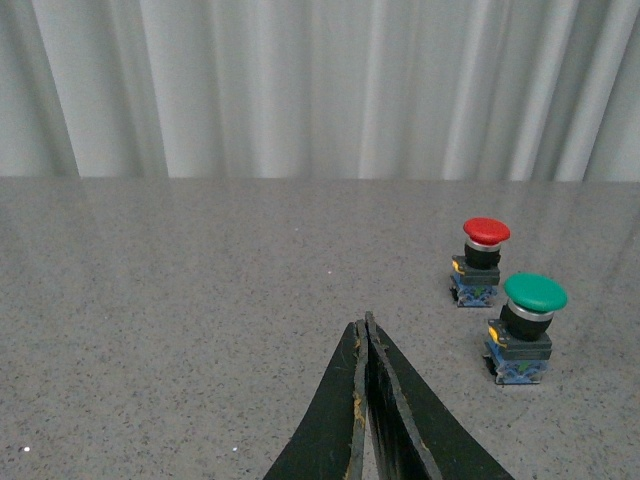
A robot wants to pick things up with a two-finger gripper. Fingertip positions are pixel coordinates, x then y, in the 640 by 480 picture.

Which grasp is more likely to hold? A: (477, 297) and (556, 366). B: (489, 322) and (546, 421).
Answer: A

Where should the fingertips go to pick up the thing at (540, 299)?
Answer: [[483, 324], [564, 324]]

